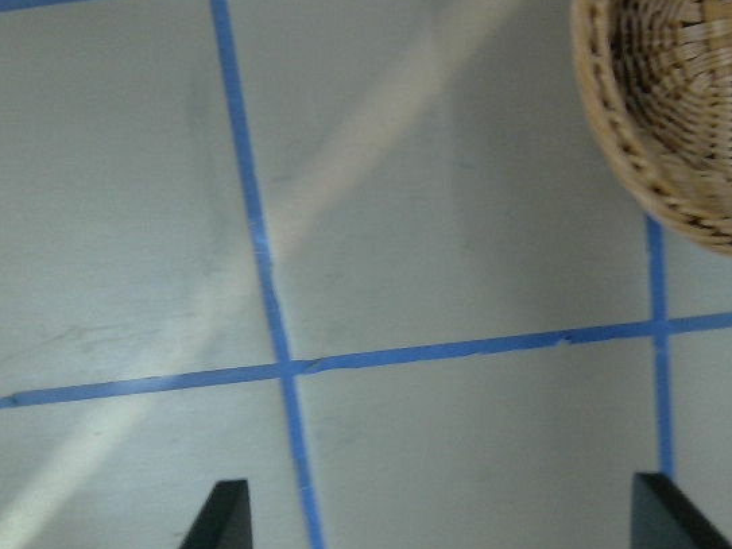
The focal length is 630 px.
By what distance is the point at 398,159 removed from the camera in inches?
14.25

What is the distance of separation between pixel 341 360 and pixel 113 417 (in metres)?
0.152

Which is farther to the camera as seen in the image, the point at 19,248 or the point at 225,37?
the point at 19,248

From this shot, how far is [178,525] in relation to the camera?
427mm

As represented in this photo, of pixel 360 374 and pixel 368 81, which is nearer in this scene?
pixel 368 81

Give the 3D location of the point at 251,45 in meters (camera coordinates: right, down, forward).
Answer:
(-0.064, -0.128, 0.351)

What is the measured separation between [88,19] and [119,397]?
22.7cm

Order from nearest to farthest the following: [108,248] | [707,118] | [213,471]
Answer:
[707,118], [108,248], [213,471]

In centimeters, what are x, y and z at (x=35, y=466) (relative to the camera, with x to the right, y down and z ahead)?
(-21.7, 12.6, 42.2)

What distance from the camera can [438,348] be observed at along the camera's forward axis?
38.9 cm

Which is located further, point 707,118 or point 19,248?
point 19,248

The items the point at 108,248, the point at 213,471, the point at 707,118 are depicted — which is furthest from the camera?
the point at 213,471

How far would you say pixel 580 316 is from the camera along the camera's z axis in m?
0.379

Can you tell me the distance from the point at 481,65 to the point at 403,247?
0.113 meters

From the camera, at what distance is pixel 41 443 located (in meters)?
0.418

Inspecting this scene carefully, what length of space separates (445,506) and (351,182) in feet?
0.725

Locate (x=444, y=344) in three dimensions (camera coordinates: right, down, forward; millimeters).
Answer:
(49, 43, 388)

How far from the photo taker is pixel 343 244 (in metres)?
0.376

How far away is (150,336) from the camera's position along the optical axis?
0.396m

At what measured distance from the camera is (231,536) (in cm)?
13.1

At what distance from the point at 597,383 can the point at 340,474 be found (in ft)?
0.574

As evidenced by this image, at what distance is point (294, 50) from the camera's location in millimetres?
350

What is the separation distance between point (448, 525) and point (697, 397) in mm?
181
